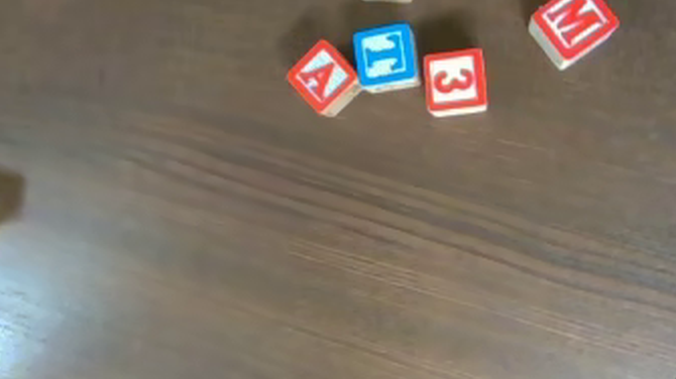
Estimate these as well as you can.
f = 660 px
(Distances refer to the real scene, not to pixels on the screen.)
Distance, the spot at pixel 545,81 to the spot at pixel 144,321?
~291 mm
What's the depth to the spot at pixel 477,357?
~382 mm
the depth at the spot at pixel 144,321?
~429 mm
How far would I have to move to get from the spot at pixel 477,357 to the spot at pixel 160,17 in a straight line?
~288 mm
What's the depth to the spot at pixel 160,17?
~419 mm
